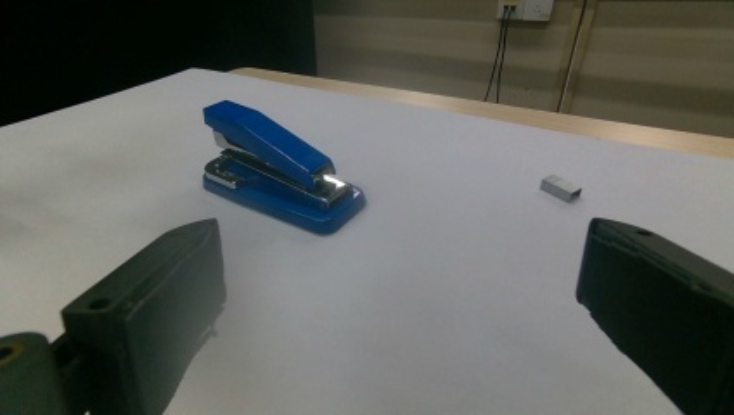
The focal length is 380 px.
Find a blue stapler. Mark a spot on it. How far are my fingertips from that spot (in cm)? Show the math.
Where the fingertips would meet: pixel (395, 235), depth ≈ 11.2 cm
Blue stapler: pixel (270, 173), depth ≈ 26.8 cm
Forward = object depth − fingertip depth = 26.8 − 11.2 = 15.6 cm
Right of the fingertips ≈ -7.6 cm
Down from the fingertips ≈ -3.3 cm
Total distance = √(forward² + right² + down²) = √(15.6² + (-7.6)² + (-3.3)²) = 17.7 cm
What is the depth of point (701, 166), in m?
0.284
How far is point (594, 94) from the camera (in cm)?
126.8
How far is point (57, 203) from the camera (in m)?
0.294
